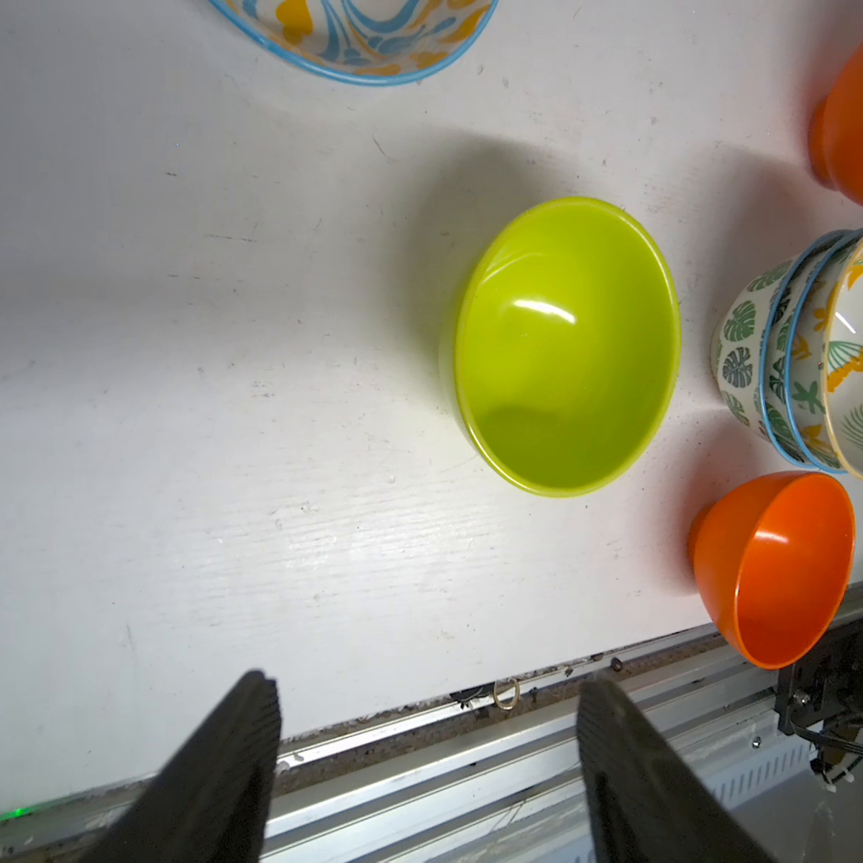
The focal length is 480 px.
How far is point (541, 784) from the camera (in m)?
0.300
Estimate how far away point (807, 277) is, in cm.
23.3
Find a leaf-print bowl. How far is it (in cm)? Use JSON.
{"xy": [377, 43], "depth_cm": 18.7}
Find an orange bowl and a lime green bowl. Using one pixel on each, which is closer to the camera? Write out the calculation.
Orange bowl: at (784, 534), depth ~ 31.7 cm
Lime green bowl: at (568, 321), depth ~ 23.5 cm
Compare the depths: 23.5 < 31.7
Closer: lime green bowl
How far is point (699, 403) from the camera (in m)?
0.309
